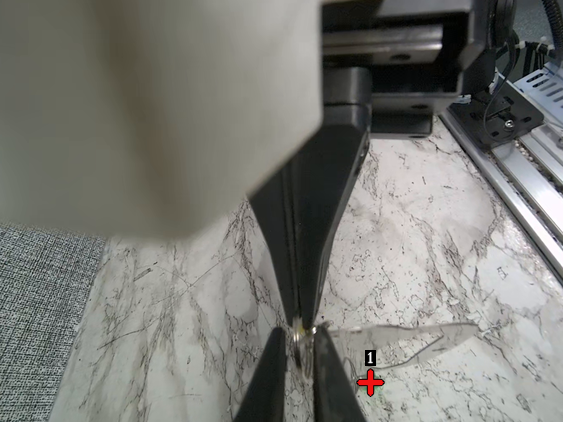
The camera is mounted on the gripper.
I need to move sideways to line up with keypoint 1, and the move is 0.07 m to the right.
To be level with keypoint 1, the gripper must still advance 0.10 m.
